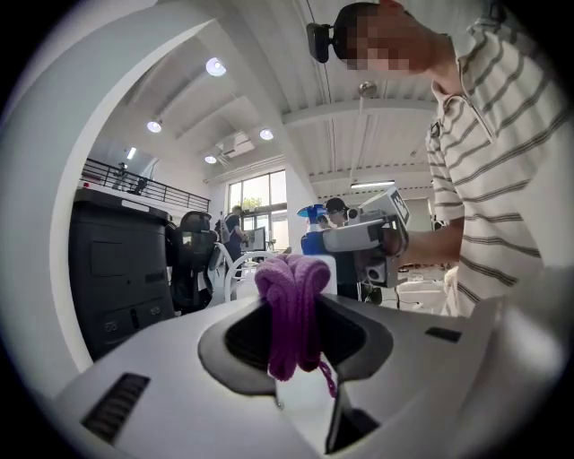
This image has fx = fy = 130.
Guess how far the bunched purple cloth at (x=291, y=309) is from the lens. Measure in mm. 78 millimetres
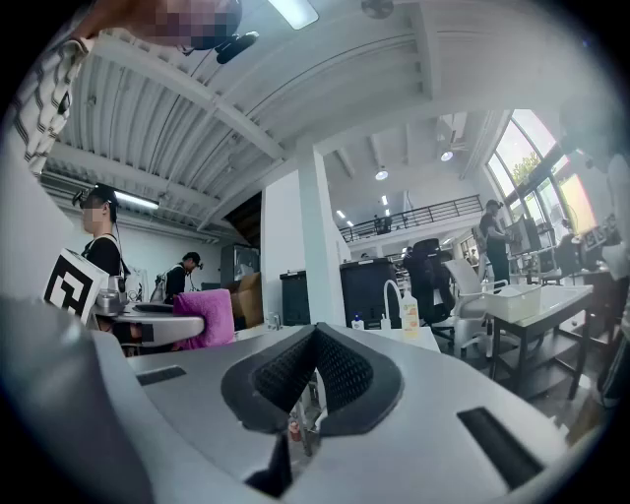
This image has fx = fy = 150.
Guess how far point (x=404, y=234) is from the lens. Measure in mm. 5410 millimetres
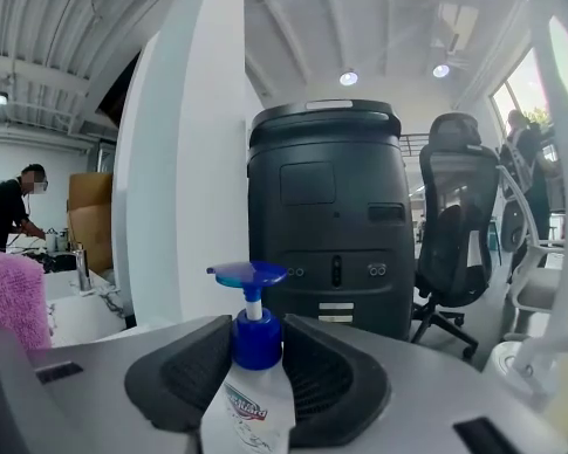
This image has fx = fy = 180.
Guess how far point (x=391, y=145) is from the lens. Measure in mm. 496 millimetres
